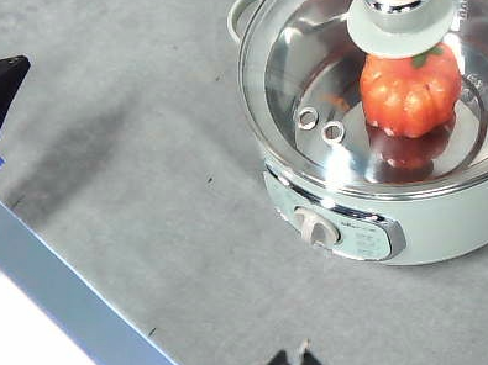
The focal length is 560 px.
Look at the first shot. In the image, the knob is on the right.
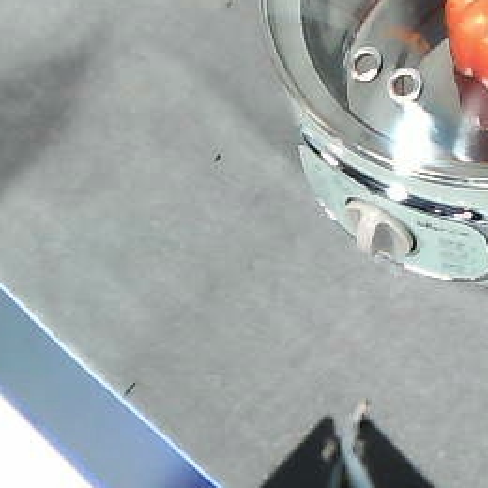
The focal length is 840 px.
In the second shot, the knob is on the right.
